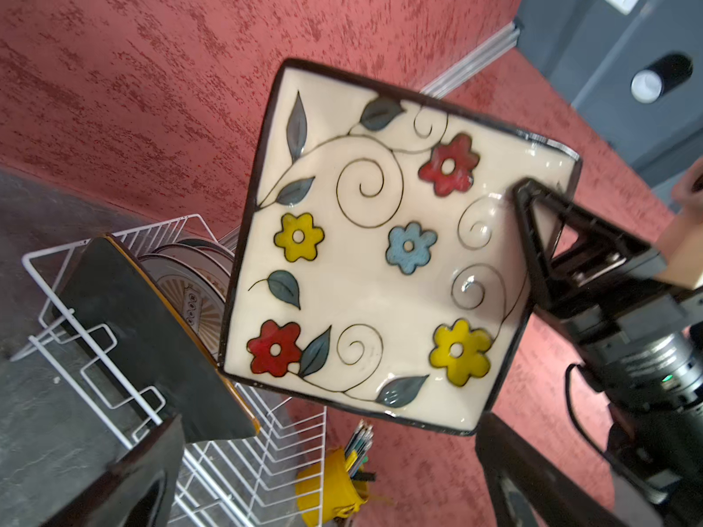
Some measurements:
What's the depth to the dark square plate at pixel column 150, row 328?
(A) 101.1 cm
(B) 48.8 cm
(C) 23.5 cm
(C)
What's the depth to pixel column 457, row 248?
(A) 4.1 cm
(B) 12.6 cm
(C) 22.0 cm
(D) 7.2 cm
(C)
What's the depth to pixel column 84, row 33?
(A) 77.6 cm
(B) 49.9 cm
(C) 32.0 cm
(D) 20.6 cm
(C)
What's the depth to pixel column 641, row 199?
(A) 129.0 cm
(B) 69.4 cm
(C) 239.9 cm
(B)
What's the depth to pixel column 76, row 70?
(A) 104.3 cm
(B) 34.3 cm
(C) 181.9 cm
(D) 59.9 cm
(B)
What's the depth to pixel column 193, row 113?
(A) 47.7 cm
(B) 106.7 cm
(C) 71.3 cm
(A)
